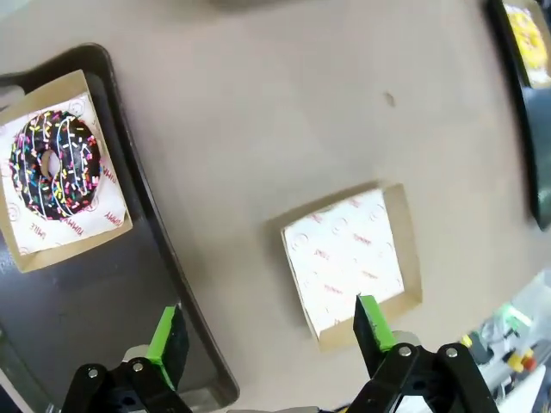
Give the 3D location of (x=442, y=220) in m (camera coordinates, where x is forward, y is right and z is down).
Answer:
(0.338, 0.202, 0.012)

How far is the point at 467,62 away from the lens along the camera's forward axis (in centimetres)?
31.3

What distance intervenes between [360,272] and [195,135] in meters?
0.219

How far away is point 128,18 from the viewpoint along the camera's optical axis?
0.236 metres

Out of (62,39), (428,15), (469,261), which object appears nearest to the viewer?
(62,39)

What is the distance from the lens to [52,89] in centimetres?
20.5

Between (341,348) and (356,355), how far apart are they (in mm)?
27

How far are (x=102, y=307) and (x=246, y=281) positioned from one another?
0.151m

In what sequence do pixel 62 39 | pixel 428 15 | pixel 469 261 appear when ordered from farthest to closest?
pixel 469 261
pixel 428 15
pixel 62 39

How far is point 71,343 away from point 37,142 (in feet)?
0.714

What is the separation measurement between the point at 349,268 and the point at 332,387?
0.537ft

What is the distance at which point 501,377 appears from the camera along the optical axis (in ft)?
2.216

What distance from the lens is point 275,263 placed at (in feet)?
0.996

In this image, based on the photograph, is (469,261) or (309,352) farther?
(469,261)

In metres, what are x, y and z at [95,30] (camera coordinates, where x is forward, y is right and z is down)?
(0.231, -0.175, -0.175)

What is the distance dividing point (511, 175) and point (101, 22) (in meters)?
0.542

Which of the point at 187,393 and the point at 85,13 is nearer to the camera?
the point at 85,13

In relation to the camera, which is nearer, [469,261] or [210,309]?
[210,309]

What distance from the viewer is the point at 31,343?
0.260m

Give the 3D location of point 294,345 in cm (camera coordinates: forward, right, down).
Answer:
(32.3, 2.2, 14.9)

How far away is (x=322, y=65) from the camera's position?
0.281 meters

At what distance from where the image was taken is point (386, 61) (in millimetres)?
293

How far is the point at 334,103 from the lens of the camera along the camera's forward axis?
0.290m
